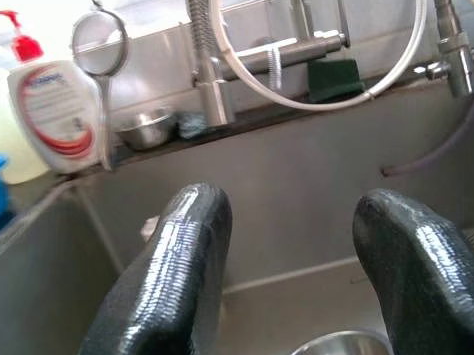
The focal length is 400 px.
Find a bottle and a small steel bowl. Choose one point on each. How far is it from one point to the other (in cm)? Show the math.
Bottle: at (54, 95), depth ≈ 44.3 cm
Small steel bowl: at (145, 130), depth ≈ 46.3 cm
Difference in the image plane ≈ 10.3 cm
Depth difference = 46.3 − 44.3 = 2.0 cm
Distance = √(difference in the image plane² + depth difference²) = √(10.3² + 2.0²) = 10.5 cm
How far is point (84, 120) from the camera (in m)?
0.46
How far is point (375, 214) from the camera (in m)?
0.09
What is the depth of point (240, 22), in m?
0.47
